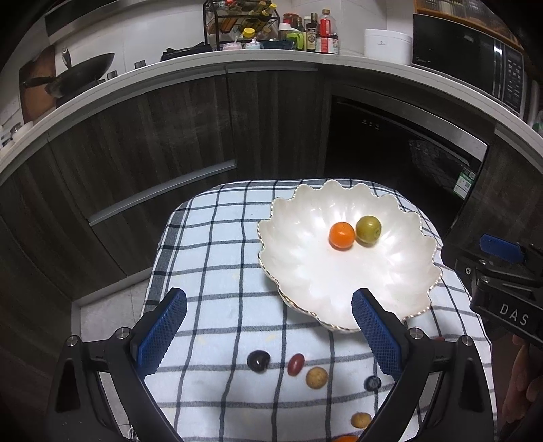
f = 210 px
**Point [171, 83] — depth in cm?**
about 42.5 cm

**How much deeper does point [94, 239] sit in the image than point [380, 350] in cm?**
about 49.4 cm

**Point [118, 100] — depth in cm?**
about 36.9 cm

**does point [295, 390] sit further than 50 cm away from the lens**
nope

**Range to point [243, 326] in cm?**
about 25.6 cm

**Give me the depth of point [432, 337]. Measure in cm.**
about 20.9 cm

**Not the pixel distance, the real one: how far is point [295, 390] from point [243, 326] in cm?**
about 11.0 cm

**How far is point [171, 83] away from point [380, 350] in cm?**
about 66.6 cm

